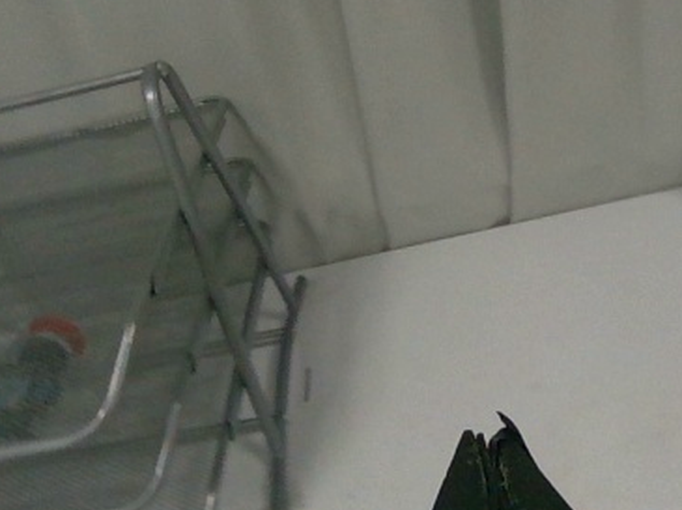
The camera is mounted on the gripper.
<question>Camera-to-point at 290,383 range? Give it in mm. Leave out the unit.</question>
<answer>591</answer>
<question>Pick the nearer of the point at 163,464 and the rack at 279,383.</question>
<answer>point at 163,464</answer>
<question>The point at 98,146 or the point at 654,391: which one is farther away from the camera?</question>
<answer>point at 98,146</answer>
